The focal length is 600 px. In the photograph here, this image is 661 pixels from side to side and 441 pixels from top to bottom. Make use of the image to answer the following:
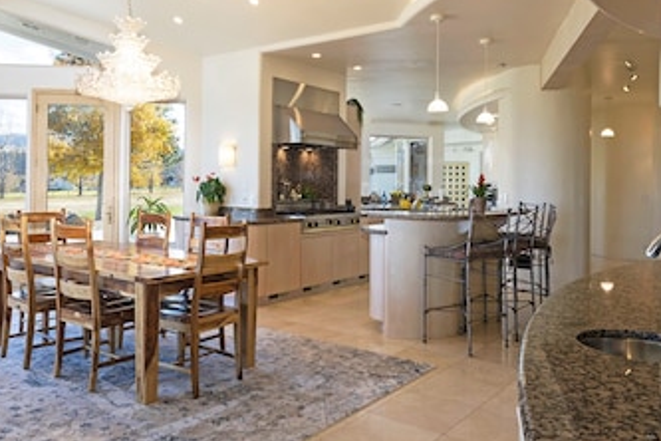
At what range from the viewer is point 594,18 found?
4629 millimetres

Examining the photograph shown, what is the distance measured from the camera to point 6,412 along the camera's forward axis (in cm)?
351

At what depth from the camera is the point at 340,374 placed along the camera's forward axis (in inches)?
172

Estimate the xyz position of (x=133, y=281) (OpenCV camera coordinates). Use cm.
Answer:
(-121, 36, 365)

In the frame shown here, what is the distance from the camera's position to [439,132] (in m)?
15.2

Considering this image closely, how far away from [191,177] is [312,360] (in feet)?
12.6

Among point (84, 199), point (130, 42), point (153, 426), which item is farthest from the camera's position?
point (84, 199)

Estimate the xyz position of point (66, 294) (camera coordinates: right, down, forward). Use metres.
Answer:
(-1.76, 0.49, 3.94)

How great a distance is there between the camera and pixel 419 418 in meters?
3.65

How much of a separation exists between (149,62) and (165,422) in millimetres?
2970

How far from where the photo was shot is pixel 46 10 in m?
7.29

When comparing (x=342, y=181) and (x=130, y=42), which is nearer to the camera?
(x=130, y=42)

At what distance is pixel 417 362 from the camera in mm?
4714

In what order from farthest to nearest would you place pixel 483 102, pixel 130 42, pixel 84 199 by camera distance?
pixel 483 102, pixel 84 199, pixel 130 42

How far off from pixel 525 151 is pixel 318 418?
5.46 metres

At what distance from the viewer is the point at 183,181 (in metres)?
7.81

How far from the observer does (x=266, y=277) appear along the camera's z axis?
6782 mm

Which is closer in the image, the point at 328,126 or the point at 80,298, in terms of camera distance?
the point at 80,298

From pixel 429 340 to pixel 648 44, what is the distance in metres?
3.76

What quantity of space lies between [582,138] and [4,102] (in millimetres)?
7321

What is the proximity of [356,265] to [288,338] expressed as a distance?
9.92ft

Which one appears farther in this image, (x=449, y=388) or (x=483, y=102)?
(x=483, y=102)

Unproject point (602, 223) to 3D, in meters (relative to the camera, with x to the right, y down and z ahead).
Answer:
(4.92, 0.01, 11.42)
